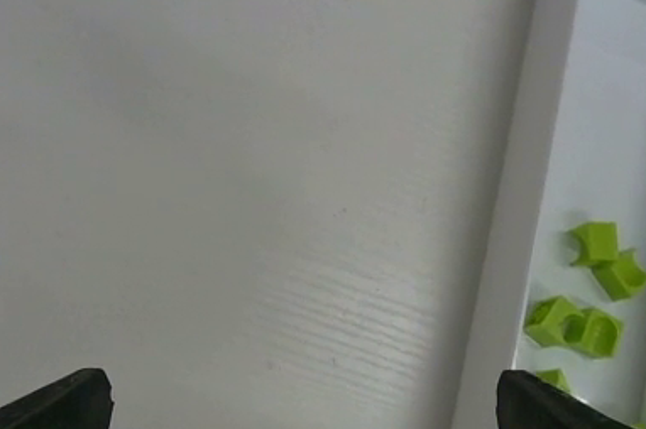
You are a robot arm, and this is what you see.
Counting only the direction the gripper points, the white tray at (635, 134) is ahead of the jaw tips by 16.6 cm.
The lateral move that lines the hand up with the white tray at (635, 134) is 14.0 cm to the right.
